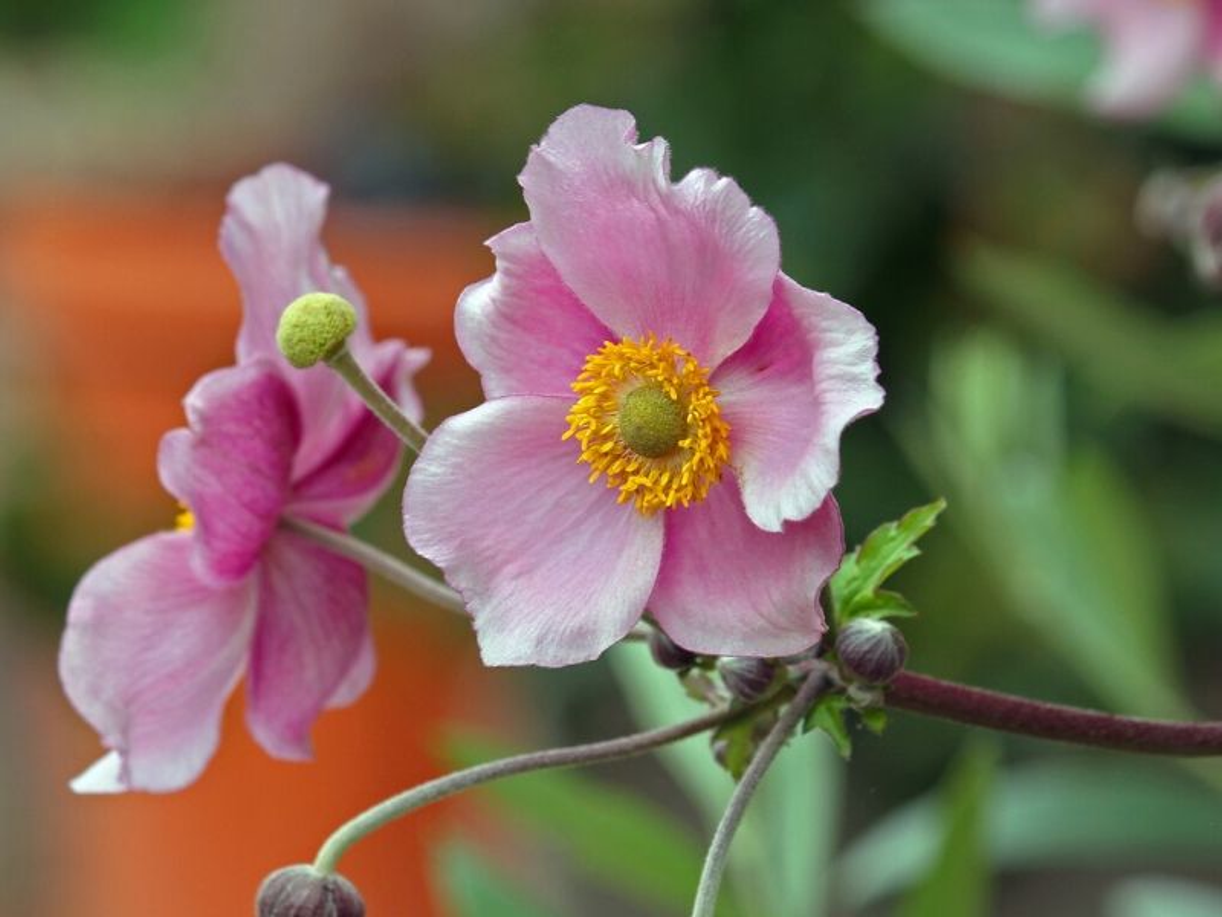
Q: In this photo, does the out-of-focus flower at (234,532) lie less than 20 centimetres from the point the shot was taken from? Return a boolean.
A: false
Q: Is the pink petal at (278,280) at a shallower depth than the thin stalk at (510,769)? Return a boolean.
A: false
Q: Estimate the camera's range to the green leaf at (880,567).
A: 32.3 centimetres
